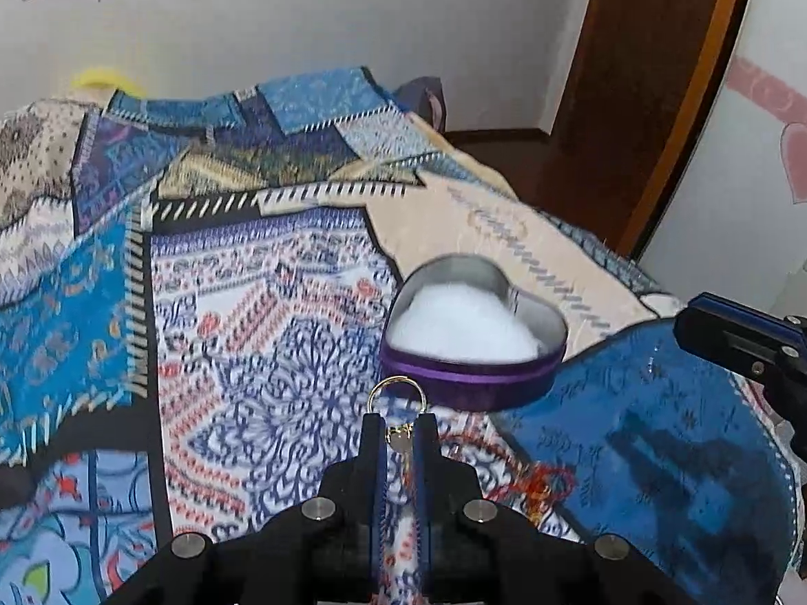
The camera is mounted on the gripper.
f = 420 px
the purple heart-shaped box physical width: 10 centimeters
the patterned bedspread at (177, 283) distance from lens: 25 centimeters
